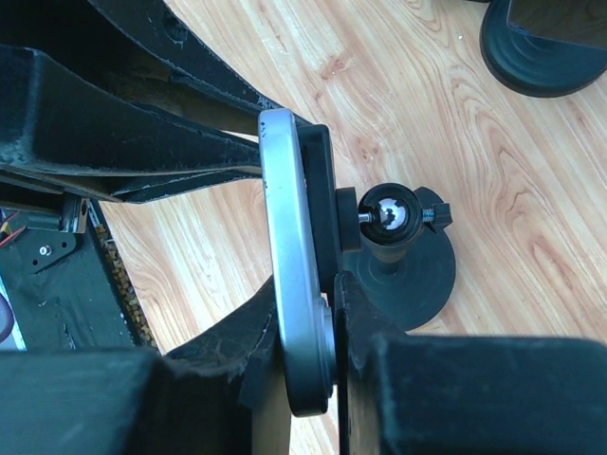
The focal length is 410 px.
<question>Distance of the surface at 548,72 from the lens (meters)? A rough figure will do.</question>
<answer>0.32 m</answer>
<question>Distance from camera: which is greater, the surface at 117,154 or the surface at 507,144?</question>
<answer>The surface at 507,144</answer>
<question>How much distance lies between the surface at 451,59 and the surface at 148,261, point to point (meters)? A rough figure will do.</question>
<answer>0.35 m</answer>
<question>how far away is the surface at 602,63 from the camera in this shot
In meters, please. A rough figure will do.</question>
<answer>0.31 m</answer>
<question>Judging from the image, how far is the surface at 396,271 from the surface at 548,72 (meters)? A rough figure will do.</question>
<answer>0.21 m</answer>
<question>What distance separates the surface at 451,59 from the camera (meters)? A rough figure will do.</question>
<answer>0.36 m</answer>
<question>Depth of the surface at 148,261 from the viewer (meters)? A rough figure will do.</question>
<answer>0.43 m</answer>
